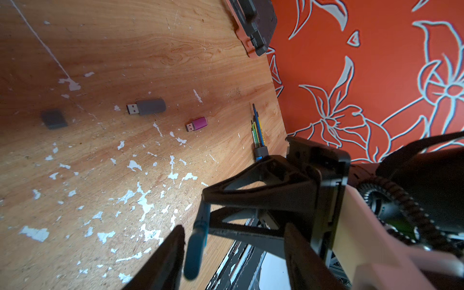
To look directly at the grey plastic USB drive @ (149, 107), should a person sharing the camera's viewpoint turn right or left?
left
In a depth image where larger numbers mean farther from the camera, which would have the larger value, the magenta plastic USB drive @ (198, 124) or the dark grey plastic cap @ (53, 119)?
the magenta plastic USB drive
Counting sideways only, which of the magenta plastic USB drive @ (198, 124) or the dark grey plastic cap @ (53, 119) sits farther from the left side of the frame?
the magenta plastic USB drive
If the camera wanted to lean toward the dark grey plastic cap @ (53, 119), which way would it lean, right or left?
left
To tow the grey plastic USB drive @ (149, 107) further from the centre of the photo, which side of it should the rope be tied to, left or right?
left
